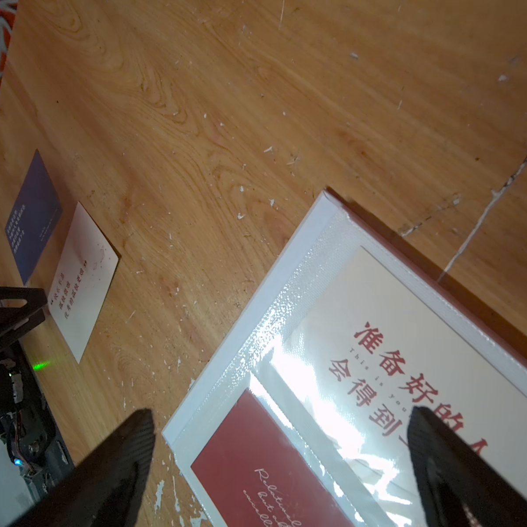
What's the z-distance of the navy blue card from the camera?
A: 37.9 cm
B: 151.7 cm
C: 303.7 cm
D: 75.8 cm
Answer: A
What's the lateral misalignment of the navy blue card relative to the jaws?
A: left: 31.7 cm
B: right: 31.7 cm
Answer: A
